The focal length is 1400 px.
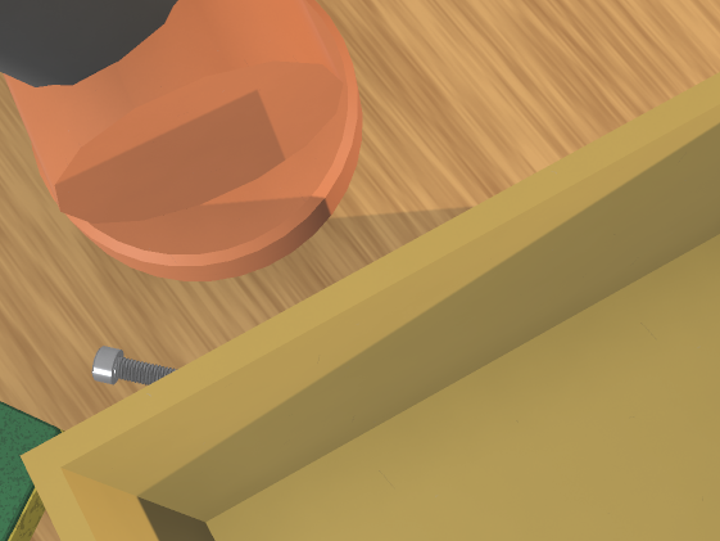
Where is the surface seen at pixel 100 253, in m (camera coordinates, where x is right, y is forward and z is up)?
(-0.116, 0.634, 0.007)

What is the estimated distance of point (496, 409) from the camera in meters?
0.60

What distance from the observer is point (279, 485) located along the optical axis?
23.60 inches

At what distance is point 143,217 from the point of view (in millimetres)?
541

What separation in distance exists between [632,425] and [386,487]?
0.11 metres

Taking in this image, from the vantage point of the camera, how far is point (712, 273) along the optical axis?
0.61m

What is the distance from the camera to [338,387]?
48.5cm

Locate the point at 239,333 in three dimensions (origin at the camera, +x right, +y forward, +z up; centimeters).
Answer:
(-5.3, 62.0, -2.8)

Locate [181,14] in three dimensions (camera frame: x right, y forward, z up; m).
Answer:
(-0.058, 0.457, 0.083)

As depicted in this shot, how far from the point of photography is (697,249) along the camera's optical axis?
2.002ft

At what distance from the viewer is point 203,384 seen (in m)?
0.39

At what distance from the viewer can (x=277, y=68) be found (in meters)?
0.47

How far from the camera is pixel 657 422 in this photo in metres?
0.59
